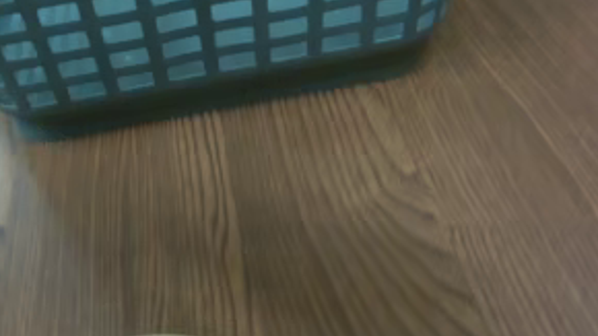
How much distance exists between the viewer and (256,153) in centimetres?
49.1

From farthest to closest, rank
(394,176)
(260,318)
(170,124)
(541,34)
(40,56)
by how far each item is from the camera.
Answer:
(541,34) → (170,124) → (394,176) → (40,56) → (260,318)

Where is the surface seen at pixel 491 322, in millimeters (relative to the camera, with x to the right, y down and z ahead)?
(103, 86, 394)

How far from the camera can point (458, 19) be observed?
23.36 inches

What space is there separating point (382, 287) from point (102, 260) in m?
0.177

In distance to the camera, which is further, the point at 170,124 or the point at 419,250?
the point at 170,124

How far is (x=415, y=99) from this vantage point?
0.525m

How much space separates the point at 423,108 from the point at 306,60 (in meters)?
0.095

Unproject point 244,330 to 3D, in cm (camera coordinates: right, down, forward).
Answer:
(-3.3, 9.5, 38.9)

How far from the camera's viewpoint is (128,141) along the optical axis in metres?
0.504

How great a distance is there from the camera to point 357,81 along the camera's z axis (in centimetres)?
53.5

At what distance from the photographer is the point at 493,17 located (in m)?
0.593

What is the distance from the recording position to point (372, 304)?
15.84 inches

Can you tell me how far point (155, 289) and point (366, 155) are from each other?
0.176 meters

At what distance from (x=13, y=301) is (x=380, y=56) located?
0.316m

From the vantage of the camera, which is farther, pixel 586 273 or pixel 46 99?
pixel 46 99

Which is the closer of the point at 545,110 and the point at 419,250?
the point at 419,250

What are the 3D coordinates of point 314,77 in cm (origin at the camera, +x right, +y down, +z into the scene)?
(0.9, -6.8, 51.9)

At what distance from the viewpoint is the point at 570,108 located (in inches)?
20.23

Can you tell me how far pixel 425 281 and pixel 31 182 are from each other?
0.934 feet

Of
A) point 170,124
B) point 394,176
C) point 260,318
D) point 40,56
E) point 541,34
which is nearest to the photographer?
point 260,318

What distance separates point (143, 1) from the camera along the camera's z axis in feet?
1.376

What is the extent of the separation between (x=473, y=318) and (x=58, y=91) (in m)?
0.306
